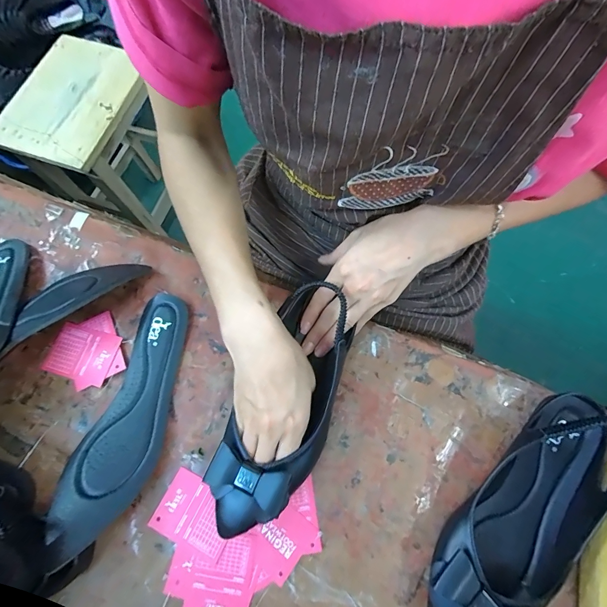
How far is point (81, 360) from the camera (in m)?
0.362
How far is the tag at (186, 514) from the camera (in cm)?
31.5
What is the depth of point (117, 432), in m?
0.309
